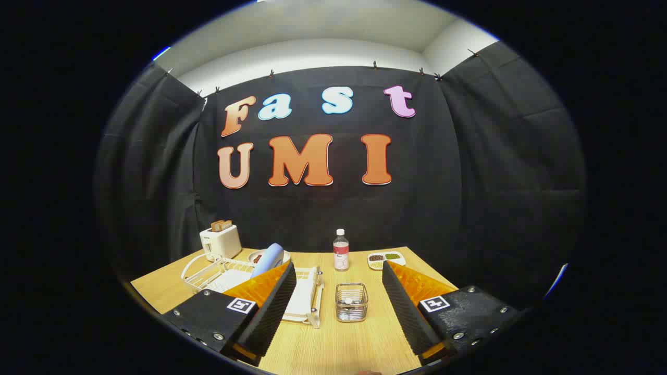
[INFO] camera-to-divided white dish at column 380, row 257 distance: 68.0 centimeters
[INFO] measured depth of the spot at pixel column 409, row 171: 85.0 centimeters
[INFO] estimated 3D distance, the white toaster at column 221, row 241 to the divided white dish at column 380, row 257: 69.2 centimeters
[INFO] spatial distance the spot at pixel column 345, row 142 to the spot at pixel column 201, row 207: 102.7 centimeters
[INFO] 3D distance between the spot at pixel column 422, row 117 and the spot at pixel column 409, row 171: 39.2 centimeters
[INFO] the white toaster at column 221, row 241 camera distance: 57.4 centimeters
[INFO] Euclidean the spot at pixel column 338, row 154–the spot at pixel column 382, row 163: 23.0 centimeters
